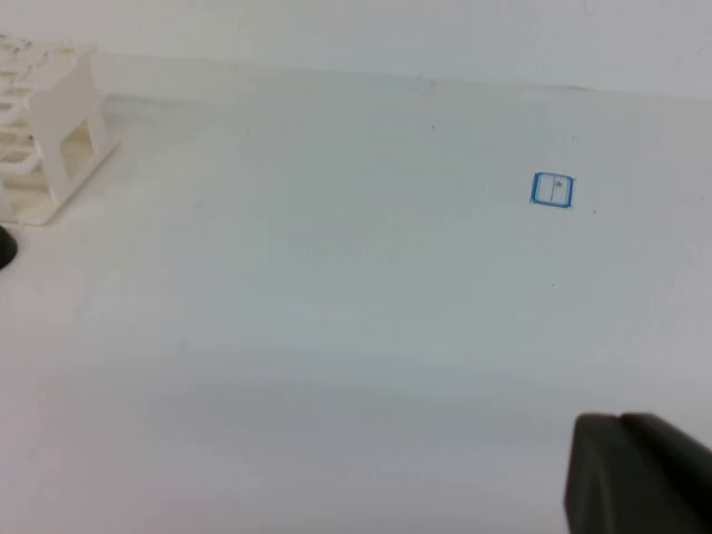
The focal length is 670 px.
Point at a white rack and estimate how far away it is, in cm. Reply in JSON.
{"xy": [56, 139], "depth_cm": 41.3}
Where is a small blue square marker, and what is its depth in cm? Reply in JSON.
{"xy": [552, 189], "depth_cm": 46.1}
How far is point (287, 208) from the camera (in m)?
0.44
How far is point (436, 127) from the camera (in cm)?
51.9
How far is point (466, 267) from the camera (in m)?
0.40
